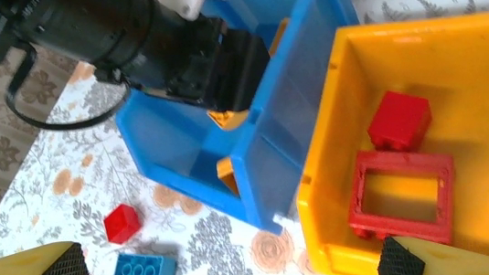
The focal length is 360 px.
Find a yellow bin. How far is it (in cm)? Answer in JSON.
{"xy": [456, 61], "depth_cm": 25.7}
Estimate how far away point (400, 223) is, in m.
0.237
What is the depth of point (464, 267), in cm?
7.1
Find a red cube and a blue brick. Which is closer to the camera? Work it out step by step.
Red cube: pixel (401, 121), depth ≈ 26.6 cm
Blue brick: pixel (147, 271), depth ≈ 34.7 cm
Comparison: 26.6 < 34.7
Closer to the camera: red cube
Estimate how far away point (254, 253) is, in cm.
31.9
